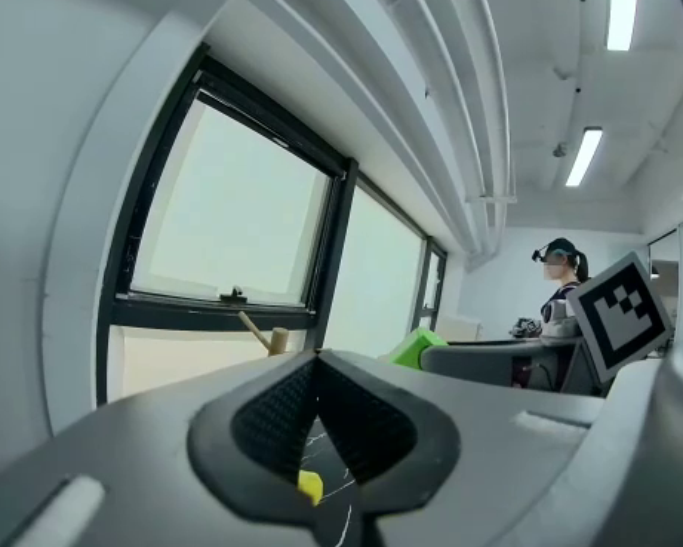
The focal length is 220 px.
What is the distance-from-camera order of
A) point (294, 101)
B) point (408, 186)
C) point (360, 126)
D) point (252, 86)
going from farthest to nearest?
point (408, 186) > point (360, 126) > point (294, 101) > point (252, 86)

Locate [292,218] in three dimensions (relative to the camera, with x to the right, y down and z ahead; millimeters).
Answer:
(-232, -260, 1024)

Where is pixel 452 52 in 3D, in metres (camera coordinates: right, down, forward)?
(0.475, -0.848, 0.594)

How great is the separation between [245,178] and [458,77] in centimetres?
104.1

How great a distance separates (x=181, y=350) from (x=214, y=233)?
1.490ft

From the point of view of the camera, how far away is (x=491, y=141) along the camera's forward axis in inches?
40.74

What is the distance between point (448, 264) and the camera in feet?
11.032

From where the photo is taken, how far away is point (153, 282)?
60.2 cm

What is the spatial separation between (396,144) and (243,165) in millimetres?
753

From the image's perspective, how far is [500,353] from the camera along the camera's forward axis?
143 mm

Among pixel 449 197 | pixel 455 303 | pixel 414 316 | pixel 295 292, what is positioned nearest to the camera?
pixel 295 292

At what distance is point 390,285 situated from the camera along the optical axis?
6.445ft

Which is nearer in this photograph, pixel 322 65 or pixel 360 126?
pixel 322 65

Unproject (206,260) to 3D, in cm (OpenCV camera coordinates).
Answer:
(-49.7, -3.9, 74.1)

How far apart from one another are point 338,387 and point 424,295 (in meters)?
2.697

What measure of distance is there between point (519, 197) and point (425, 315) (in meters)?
2.992

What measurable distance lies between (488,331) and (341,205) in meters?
3.787

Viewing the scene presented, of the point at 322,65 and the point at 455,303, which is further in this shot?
the point at 455,303

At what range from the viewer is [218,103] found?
56.6 cm

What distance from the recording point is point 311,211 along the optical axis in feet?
3.656

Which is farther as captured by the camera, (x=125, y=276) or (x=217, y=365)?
(x=217, y=365)

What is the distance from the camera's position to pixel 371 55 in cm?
66.4

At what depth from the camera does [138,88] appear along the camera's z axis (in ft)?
0.714
